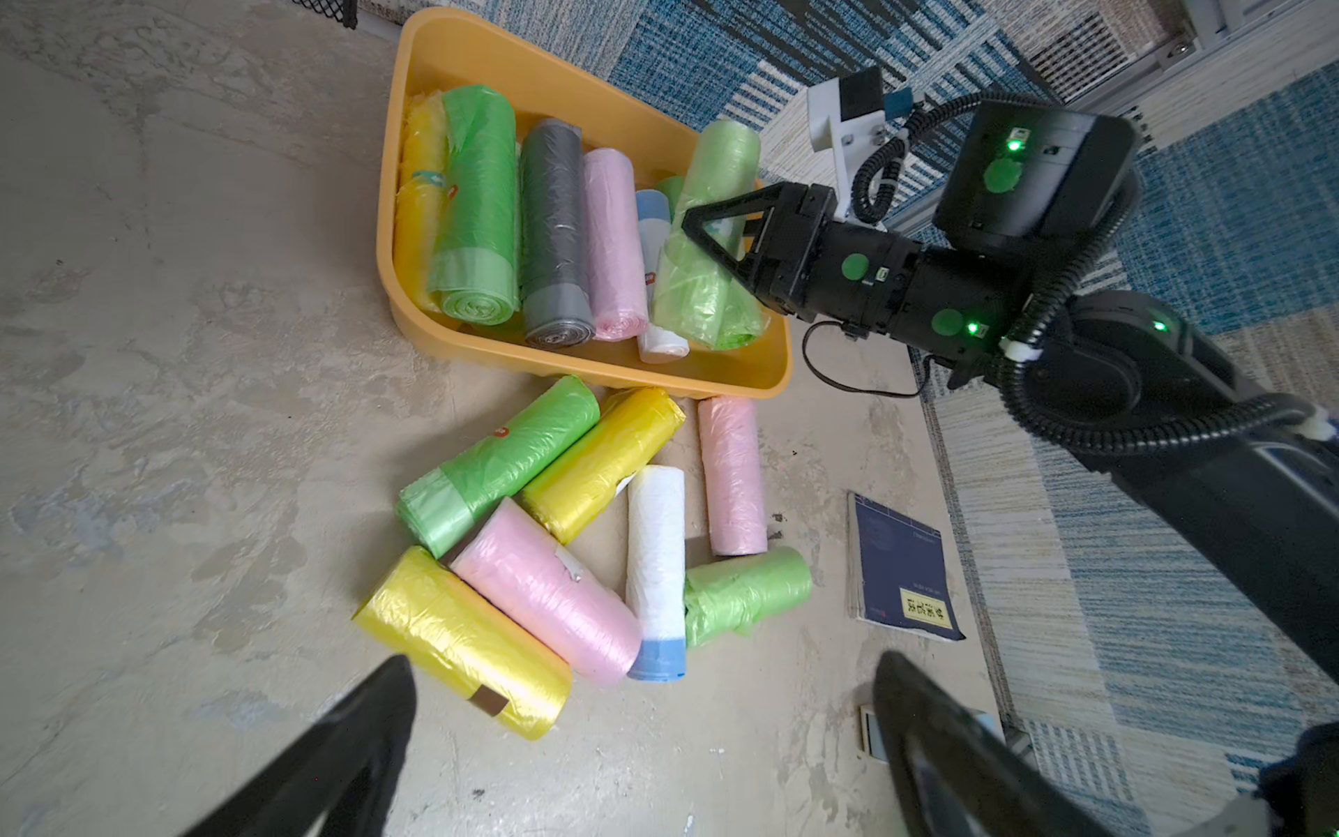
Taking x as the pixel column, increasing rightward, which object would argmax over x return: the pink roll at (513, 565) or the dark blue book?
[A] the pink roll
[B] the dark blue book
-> B
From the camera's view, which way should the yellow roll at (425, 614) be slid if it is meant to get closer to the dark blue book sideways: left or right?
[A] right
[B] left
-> A
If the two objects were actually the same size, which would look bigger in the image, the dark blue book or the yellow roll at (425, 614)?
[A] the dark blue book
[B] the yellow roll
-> B
